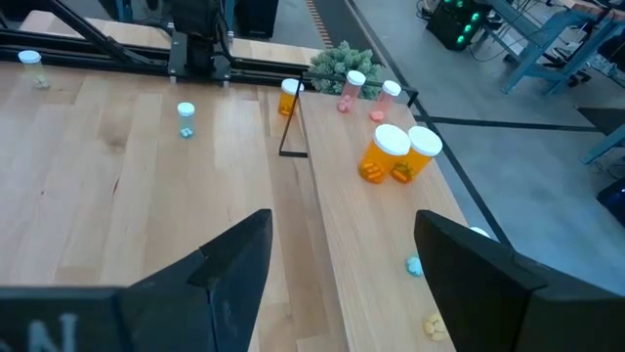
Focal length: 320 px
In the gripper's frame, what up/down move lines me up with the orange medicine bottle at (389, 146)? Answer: It's 0.044 m down in the gripper's frame.
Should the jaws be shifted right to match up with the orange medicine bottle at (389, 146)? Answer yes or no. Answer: Yes.
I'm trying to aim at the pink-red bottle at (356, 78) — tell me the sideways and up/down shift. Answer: 0.054 m right and 0.024 m up, roughly.
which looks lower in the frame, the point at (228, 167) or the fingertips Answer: In the frame, the fingertips appear lower than the point at (228, 167).
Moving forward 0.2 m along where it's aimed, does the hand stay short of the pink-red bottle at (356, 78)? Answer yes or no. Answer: Yes.
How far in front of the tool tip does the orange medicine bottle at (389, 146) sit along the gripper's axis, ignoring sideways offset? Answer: Approximately 0.263 m.
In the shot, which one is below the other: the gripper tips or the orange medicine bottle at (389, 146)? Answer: The gripper tips appear below the orange medicine bottle at (389, 146) in the shot.
